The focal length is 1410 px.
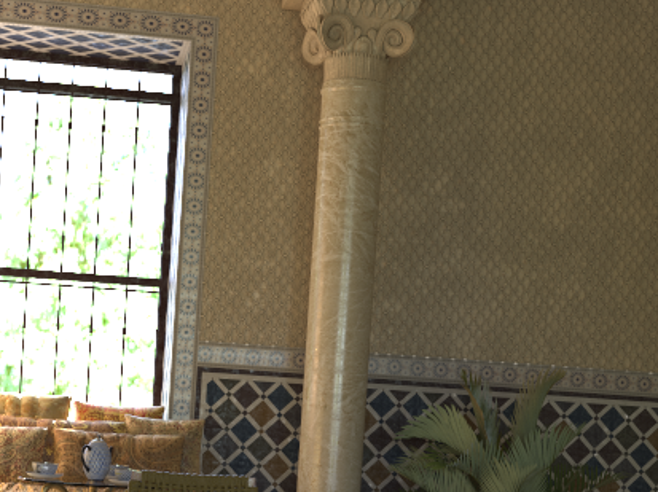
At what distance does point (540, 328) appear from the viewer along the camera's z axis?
13.9 m

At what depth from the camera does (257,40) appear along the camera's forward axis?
13631 millimetres

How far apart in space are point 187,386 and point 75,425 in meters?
1.20

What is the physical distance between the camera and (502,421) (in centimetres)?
1370

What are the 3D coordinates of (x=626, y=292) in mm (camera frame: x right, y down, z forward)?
(2902, 469, 14079)

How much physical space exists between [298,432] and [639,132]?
4456 millimetres

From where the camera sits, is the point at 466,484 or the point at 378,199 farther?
the point at 378,199

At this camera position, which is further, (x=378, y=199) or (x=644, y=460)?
(x=644, y=460)

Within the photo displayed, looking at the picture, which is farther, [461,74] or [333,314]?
[461,74]

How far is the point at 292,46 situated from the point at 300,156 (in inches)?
40.6

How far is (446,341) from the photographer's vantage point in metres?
13.7

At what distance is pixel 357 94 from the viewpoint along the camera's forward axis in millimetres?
12797

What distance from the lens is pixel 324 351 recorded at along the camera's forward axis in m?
12.5

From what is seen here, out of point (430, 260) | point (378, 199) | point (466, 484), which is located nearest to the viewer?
point (466, 484)

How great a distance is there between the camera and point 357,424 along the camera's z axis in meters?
12.5

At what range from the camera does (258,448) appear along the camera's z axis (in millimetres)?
13206

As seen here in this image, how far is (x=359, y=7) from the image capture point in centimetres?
1279

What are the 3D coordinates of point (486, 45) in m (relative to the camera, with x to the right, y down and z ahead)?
(1.50, -1.89, 14.07)

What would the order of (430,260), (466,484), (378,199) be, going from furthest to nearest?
(430,260) → (378,199) → (466,484)

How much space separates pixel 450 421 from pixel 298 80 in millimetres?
3600

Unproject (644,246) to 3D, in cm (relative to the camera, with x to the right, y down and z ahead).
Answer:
(307, 2, 1415)

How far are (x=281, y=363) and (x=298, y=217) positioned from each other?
4.58 feet

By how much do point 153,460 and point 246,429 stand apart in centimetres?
124
